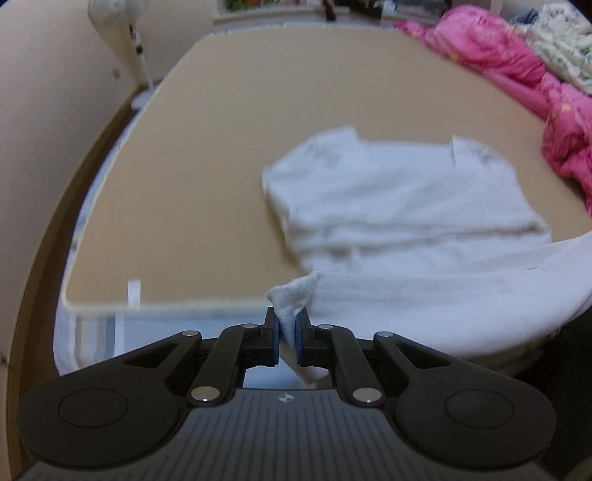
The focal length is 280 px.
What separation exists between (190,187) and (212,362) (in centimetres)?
39.8

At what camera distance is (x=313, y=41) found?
90.9 cm

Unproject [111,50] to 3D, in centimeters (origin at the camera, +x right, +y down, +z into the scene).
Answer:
(-125.2, -139.0, 124.7)

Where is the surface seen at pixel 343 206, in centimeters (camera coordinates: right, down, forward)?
(7.1, -5.3, 35.2)

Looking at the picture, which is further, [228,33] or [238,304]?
[228,33]

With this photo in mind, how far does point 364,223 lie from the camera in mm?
331

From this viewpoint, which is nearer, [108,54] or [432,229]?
[432,229]

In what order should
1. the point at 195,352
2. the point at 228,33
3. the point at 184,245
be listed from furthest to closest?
the point at 228,33 → the point at 184,245 → the point at 195,352

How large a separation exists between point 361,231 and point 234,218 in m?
0.174

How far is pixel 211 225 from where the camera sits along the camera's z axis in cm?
37.5

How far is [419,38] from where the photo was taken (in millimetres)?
1050

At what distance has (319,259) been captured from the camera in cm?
32.2

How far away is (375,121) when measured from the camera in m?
0.517

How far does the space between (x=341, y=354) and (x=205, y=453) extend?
0.053m

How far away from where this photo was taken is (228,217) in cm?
38.2

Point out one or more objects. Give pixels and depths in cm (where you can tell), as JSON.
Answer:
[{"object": "small white garment", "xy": [392, 192], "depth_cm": 36.6}, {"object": "pink quilt", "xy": [518, 66]}]

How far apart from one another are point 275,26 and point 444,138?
1.257 meters

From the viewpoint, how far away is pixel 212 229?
0.371 metres
